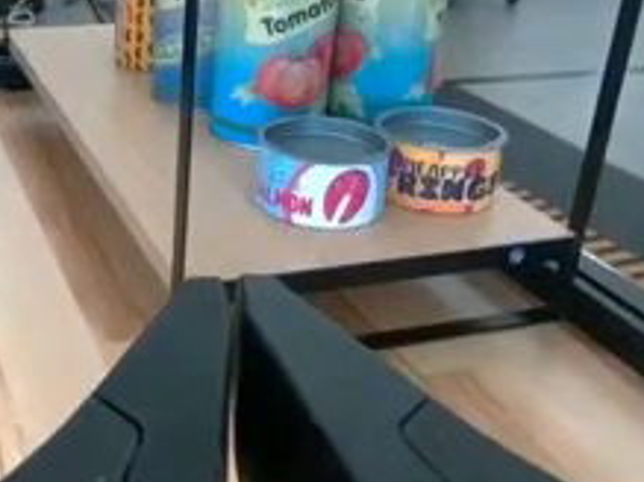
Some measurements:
Input: How far back from the lens is the point at column 42, row 374 (cm)?
Output: I'd estimate 40 cm.
Input: Using depth, how far is the point at column 398, row 107 from the point at column 42, row 374 (cm)?
Output: Close to 27 cm.
Input: So which is further, the point at column 313, row 63 or the point at column 580, row 451?
Output: The point at column 313, row 63.
Input: How far is the point at column 592, row 265 from where the picture was taken (cm)?
Output: About 50 cm from the camera.
Input: please estimate depth for the point at column 398, row 107
I need it in cm.
Output: Roughly 57 cm from the viewpoint.
Input: Between the point at column 313, row 63 and the point at column 416, row 224, what's the distance (cm)?
Output: It comes to 12 cm.
